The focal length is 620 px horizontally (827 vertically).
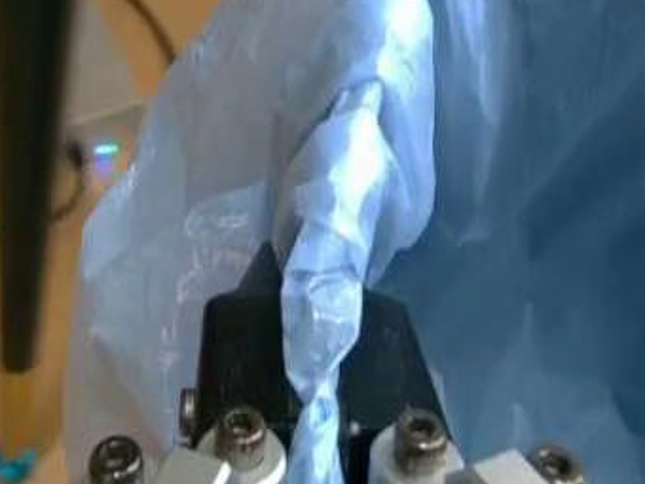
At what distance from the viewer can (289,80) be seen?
4.98 inches

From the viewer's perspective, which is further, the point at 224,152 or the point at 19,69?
the point at 19,69

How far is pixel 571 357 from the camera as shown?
8.61 inches

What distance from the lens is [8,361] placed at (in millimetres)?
363

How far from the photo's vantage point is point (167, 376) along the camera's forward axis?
0.427 ft

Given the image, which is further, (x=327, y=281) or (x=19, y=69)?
(x=19, y=69)

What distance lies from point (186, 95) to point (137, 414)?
2.26 inches

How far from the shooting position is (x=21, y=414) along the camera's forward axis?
0.40 m

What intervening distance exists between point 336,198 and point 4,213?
0.859 ft

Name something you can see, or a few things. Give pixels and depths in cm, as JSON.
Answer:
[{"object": "bag", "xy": [332, 298], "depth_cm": 9.3}]

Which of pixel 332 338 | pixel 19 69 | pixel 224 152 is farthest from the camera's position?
pixel 19 69

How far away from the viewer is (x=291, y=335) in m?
0.09

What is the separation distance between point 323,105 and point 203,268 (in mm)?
42

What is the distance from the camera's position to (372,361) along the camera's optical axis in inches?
4.02

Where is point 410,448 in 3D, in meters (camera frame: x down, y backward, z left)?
(0.021, -0.086, -0.012)

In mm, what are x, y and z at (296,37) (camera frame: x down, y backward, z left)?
(-32, -129, 6)

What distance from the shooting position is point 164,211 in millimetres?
142
